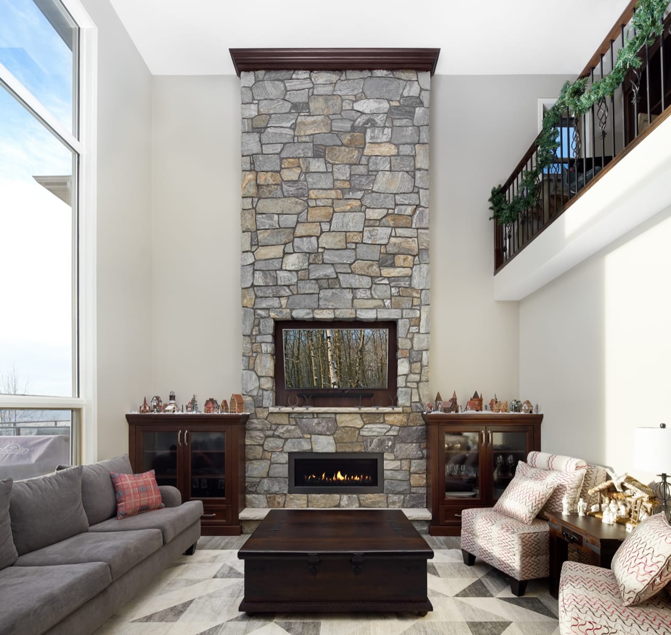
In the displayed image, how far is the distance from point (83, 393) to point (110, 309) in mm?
873

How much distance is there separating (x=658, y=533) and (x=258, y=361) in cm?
438

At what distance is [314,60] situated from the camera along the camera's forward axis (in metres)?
6.56

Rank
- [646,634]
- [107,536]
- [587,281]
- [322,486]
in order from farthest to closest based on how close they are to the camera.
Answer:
1. [322,486]
2. [587,281]
3. [107,536]
4. [646,634]

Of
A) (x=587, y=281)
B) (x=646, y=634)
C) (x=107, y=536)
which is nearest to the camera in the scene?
(x=646, y=634)

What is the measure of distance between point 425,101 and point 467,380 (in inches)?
127

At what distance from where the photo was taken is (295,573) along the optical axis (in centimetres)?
390

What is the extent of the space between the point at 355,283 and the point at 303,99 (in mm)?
2187

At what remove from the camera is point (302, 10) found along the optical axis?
5.77 m

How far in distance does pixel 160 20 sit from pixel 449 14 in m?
2.94

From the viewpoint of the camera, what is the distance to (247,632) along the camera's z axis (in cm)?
363

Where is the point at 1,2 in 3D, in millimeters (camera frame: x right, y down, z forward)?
(-2320, -2187, 4055)

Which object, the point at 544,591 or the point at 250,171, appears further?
the point at 250,171

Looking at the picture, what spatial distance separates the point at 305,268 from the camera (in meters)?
6.56

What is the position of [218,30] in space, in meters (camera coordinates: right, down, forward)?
(-1.23, -3.02, 6.13)

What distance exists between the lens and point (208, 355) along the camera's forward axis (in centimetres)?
677

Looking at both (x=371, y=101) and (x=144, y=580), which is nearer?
(x=144, y=580)

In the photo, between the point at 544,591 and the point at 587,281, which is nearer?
the point at 544,591

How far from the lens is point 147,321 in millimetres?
6605

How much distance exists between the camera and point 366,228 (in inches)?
259

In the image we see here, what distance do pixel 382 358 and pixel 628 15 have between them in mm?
3979

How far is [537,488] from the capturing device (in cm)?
457

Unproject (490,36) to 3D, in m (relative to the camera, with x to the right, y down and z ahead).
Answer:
(1.66, -2.99, 6.21)
